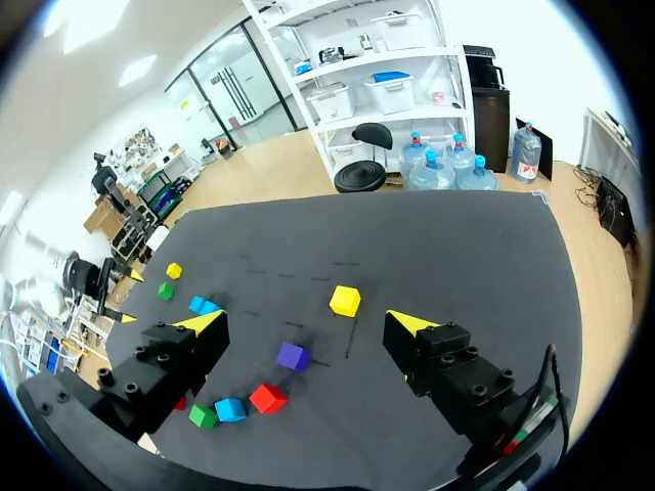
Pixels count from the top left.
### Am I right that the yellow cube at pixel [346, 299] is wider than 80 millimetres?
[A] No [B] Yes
A

